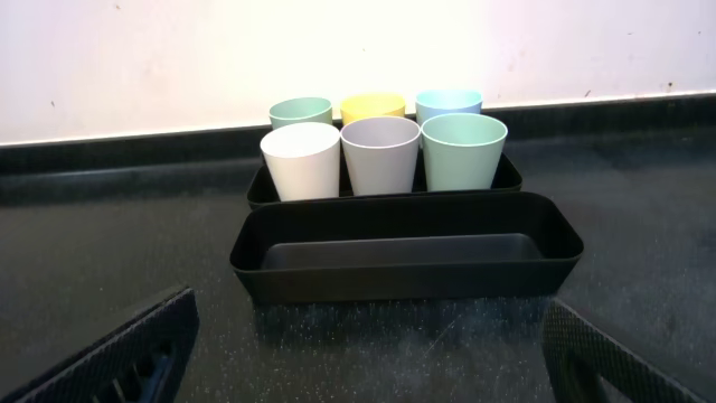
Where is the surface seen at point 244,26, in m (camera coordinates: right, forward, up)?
(-0.134, 0.459, 0.224)

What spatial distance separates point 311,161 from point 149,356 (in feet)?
0.86

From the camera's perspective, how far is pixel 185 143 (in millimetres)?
530

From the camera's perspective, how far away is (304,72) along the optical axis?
48.4cm

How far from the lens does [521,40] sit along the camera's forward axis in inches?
17.76

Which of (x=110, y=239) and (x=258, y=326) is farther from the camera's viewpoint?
(x=110, y=239)

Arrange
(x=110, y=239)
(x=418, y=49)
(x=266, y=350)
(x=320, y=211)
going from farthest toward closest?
(x=418, y=49), (x=110, y=239), (x=320, y=211), (x=266, y=350)

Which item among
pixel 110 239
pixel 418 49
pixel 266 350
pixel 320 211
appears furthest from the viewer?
pixel 418 49

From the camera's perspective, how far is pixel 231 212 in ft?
1.38

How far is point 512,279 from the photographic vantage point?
0.26 metres

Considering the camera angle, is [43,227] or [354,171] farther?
[43,227]

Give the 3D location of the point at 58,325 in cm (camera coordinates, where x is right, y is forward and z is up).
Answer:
(-24.2, 29.9, -10.2)

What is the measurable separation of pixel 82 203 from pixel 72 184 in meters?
0.08

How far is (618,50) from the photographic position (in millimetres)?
453

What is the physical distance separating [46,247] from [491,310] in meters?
0.46

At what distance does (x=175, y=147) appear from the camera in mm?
532

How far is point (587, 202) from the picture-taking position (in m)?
0.37

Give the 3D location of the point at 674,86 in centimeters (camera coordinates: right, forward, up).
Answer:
(42.6, 47.3, 15.2)

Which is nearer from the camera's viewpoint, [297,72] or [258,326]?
[258,326]

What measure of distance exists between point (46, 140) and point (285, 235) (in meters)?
0.47

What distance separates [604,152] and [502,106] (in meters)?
0.14

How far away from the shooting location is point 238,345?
266 mm

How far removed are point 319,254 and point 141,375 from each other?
265mm
